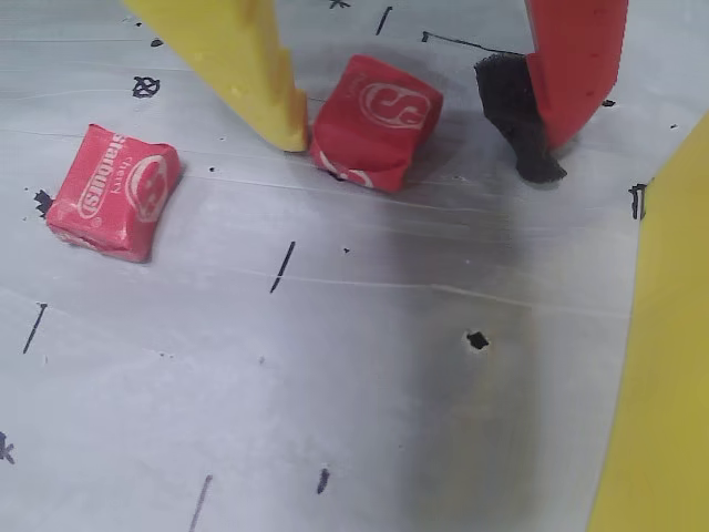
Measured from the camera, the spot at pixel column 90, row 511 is 9.7 centimetres away.
